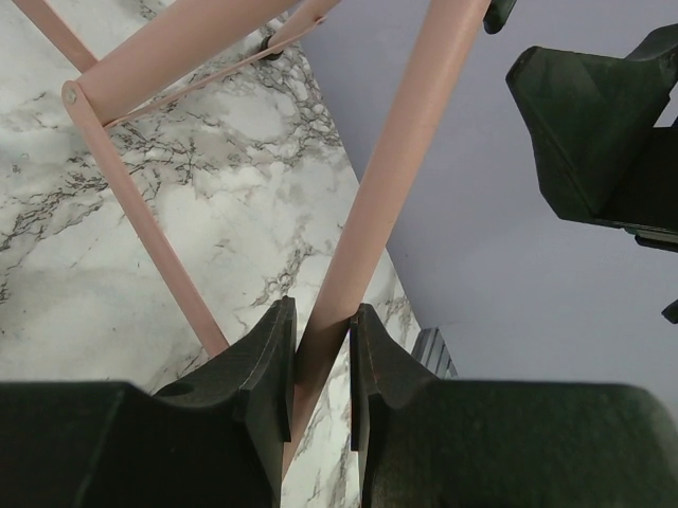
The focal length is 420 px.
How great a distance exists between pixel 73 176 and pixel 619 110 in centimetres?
25.1

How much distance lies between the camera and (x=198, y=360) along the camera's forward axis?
9.95 inches

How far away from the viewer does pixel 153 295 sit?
9.27 inches

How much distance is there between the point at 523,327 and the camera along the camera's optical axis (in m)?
0.56

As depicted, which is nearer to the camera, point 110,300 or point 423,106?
point 423,106

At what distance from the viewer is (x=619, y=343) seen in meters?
0.52

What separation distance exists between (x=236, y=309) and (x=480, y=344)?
42.0 cm

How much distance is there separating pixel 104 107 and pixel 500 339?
0.55m

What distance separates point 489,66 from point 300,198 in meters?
0.25

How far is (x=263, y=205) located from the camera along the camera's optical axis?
0.34 metres

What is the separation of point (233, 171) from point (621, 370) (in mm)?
544

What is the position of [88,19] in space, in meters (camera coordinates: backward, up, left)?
(-0.237, 0.138, 0.146)

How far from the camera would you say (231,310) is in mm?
285

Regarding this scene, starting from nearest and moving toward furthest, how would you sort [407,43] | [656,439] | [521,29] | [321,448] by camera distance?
[656,439], [321,448], [521,29], [407,43]

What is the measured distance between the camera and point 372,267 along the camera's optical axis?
0.405 ft

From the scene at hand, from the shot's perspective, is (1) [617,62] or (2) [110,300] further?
(2) [110,300]

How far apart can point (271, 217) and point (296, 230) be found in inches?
1.30

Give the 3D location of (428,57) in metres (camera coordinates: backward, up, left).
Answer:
(-0.100, 0.049, -0.021)

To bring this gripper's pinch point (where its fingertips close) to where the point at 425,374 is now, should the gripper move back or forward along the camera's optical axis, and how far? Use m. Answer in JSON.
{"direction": "back", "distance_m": 0.065}

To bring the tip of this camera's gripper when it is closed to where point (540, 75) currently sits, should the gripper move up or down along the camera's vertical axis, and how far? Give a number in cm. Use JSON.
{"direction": "up", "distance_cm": 8.0}

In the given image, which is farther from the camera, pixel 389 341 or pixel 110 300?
pixel 110 300

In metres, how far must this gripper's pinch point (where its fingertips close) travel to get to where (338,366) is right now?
0.25

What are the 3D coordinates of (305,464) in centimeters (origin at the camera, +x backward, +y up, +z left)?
(-31.6, -15.7, 2.8)

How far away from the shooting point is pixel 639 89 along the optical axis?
0.16m

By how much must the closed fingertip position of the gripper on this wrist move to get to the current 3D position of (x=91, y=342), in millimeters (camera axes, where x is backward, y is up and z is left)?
(-52, -22, 116)

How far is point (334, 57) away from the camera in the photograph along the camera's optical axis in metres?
0.48

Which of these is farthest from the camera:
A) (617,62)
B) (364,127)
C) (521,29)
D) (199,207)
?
(364,127)
